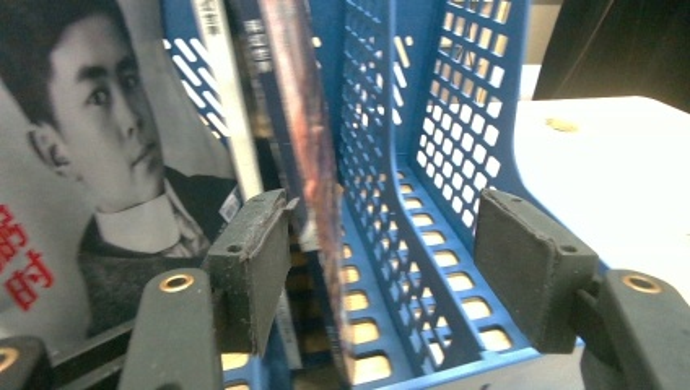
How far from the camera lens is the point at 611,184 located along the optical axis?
1.267ft

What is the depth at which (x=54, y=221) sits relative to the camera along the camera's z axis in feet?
0.45

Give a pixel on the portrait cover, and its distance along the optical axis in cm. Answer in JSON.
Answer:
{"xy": [88, 155], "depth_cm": 16.3}

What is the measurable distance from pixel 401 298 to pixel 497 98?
14.4cm

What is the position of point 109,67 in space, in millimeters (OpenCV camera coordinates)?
(-125, -68, 186)

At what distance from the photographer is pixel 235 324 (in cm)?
6.7

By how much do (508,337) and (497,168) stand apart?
11.2 cm

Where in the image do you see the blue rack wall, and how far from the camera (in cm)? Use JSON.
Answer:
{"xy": [443, 155], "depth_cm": 30.6}

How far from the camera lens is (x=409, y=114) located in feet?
1.13

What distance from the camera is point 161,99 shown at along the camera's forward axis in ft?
0.79

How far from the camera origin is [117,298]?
171 millimetres

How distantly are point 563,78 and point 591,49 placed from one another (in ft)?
0.42

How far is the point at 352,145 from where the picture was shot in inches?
11.26

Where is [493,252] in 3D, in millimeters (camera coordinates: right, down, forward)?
(40, 16, 94)

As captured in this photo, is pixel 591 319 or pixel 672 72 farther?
pixel 672 72

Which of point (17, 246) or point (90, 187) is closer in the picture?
point (17, 246)

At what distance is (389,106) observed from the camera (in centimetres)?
19.4

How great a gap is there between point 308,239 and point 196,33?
216 millimetres

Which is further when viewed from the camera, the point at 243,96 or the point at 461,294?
the point at 461,294
